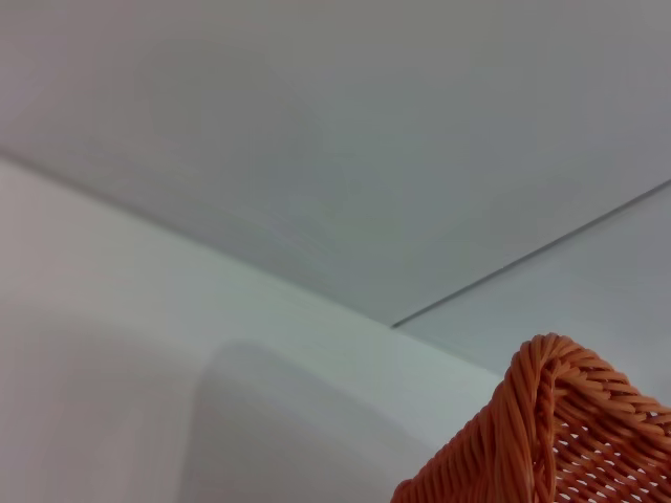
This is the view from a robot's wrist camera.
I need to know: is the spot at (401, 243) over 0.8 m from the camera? no
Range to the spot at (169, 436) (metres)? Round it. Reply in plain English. About 0.29 m.
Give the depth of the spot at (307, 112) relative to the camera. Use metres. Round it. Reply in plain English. 0.28 m.
